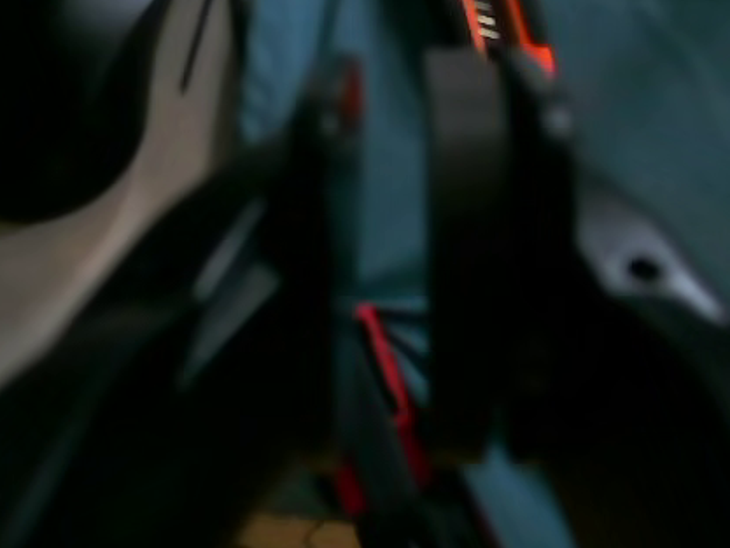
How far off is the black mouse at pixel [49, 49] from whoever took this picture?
279 millimeters
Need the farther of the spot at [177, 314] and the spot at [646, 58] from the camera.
the spot at [646, 58]
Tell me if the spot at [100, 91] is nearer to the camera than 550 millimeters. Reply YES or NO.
YES
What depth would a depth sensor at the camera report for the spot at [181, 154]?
305 millimeters
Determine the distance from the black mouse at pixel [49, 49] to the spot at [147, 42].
33 millimeters
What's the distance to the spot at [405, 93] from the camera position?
304 millimeters
